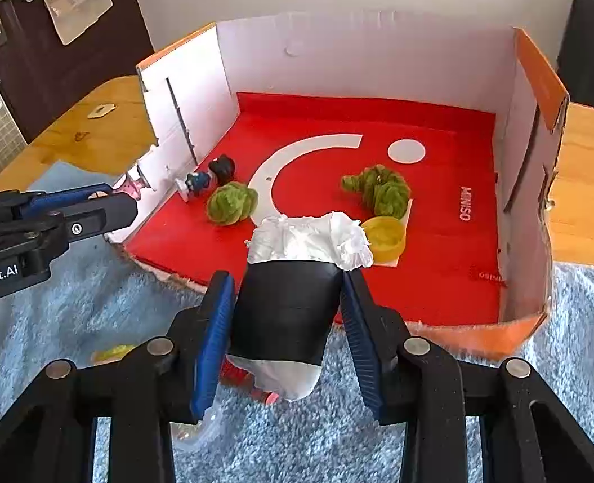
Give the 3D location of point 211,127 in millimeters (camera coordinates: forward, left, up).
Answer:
(320, 83, 111)

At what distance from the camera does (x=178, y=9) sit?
1238 millimetres

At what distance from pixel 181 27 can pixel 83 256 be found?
58.50 inches

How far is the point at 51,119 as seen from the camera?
1.04 m

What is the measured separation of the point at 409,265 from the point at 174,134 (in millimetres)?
218

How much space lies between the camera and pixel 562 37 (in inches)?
31.87

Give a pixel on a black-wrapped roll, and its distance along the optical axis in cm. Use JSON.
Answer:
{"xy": [285, 314], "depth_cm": 10.5}

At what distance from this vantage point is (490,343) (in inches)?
5.36

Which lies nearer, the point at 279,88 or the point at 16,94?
the point at 279,88

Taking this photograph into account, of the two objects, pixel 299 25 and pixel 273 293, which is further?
pixel 299 25

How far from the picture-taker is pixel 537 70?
150 mm

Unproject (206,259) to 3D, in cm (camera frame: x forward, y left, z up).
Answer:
(23.1, 6.1, -1.3)

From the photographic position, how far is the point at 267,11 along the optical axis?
3.771 ft

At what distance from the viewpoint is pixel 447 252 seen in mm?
205

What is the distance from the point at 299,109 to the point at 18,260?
0.932 feet

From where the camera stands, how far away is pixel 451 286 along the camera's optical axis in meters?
0.19

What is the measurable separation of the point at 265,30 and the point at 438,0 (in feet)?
3.37

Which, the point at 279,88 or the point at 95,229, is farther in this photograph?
the point at 279,88
